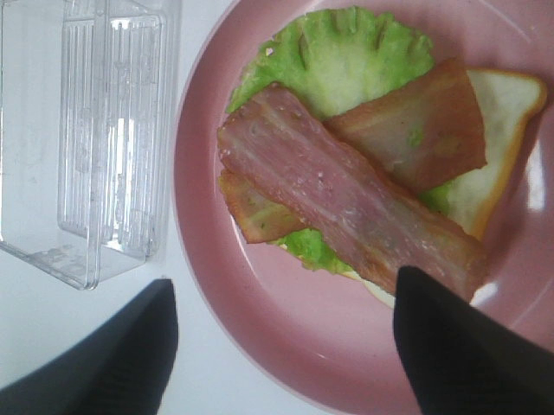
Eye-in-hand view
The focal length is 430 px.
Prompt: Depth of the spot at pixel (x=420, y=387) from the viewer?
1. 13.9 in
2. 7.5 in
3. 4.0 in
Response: 3.

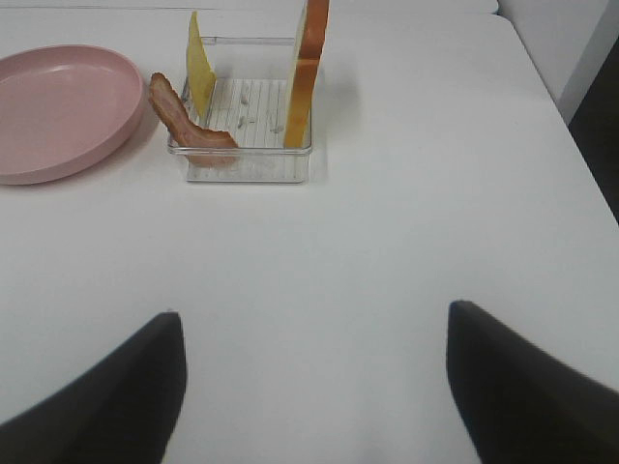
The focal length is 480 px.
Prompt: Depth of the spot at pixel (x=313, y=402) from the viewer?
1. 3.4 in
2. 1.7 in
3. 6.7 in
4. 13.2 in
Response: 4.

